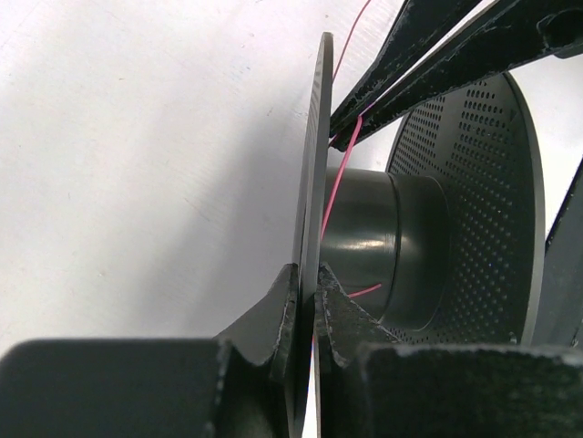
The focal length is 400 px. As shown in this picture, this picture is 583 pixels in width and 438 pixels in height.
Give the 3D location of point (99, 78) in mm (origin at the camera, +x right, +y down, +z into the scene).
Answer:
(-136, -100, 289)

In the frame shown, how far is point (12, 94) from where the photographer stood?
27.8 cm

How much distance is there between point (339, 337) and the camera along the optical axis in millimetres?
78

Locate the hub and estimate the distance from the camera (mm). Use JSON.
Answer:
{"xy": [378, 246], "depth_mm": 157}

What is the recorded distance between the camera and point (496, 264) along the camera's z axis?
13.0 cm

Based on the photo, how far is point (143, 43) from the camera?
29.6cm

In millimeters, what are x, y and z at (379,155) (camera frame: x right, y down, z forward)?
(73, -52, 324)

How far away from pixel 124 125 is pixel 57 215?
3.03 inches

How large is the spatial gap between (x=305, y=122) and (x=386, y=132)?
0.229ft

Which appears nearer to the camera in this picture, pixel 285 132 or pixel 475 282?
pixel 475 282

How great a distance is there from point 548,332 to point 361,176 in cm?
29.3

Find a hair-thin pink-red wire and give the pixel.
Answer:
(332, 196)

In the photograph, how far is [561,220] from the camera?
35.5 cm

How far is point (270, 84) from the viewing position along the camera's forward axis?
1.020 ft

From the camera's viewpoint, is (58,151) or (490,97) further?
(58,151)

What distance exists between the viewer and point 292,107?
0.313 metres

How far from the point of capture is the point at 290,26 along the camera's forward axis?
31.7 centimetres

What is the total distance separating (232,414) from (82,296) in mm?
277

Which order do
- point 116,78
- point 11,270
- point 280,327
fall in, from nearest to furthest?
point 280,327, point 11,270, point 116,78
